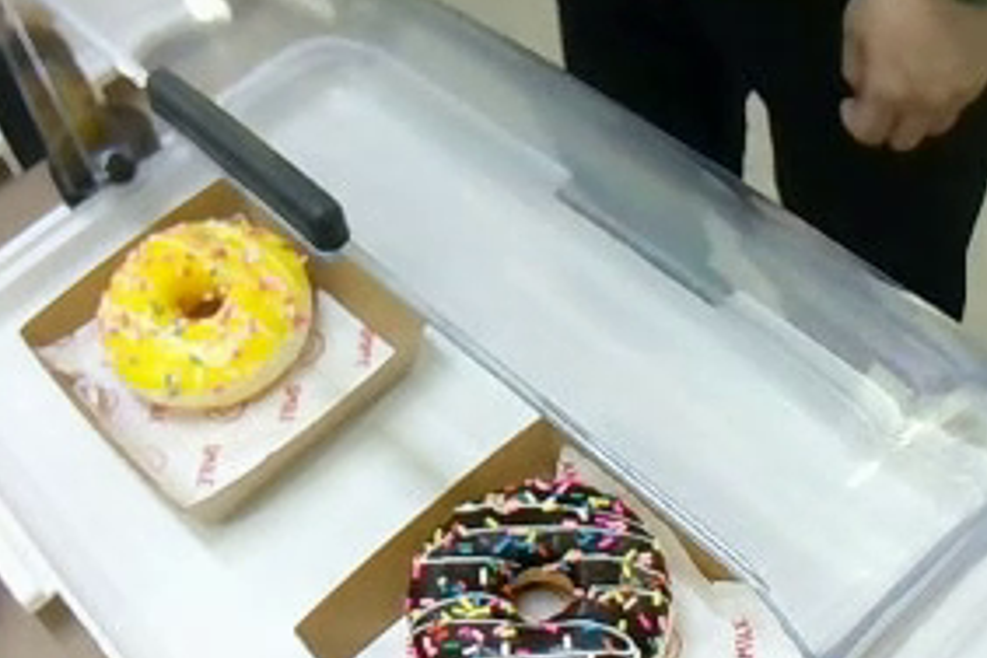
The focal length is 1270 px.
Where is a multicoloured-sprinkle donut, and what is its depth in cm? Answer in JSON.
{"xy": [561, 537], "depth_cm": 43.3}
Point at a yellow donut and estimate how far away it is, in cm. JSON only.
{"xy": [211, 302], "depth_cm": 53.2}
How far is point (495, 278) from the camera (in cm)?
34.3
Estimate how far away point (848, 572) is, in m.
0.29
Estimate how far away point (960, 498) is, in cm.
30.9
